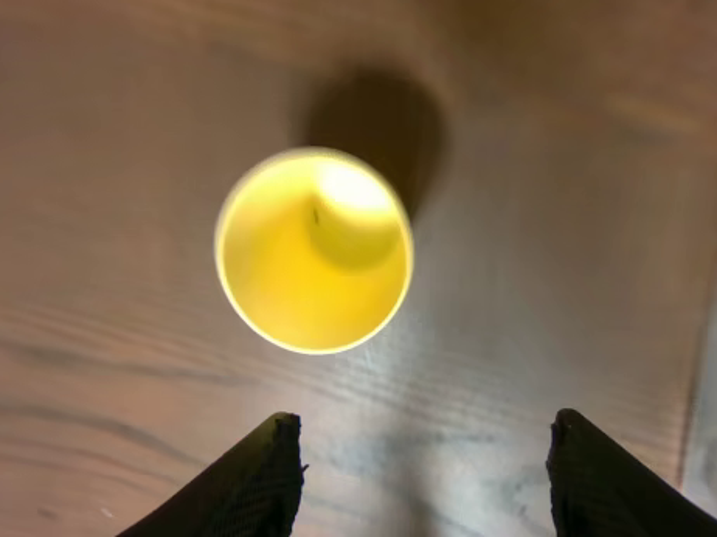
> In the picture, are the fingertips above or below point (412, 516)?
Above.
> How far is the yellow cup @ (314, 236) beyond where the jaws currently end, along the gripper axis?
179 mm.
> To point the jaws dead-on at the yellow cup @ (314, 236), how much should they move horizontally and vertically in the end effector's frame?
Left by 56 mm and down by 35 mm.
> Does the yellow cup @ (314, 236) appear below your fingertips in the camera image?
No.
